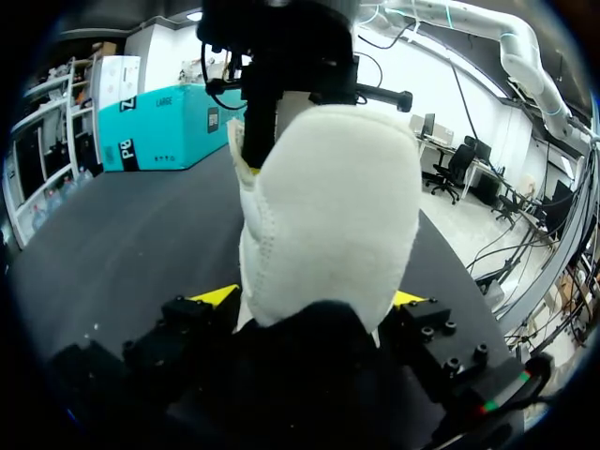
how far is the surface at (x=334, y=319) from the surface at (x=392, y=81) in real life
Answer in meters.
roughly 3.530 m

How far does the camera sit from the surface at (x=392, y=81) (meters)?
roughly 2.361 m

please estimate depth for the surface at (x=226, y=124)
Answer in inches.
roughly 17.5 in

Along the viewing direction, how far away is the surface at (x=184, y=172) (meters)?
roughly 0.293 m

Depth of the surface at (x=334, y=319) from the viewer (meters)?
roughly 0.067 m

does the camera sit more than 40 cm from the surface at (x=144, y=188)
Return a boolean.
false

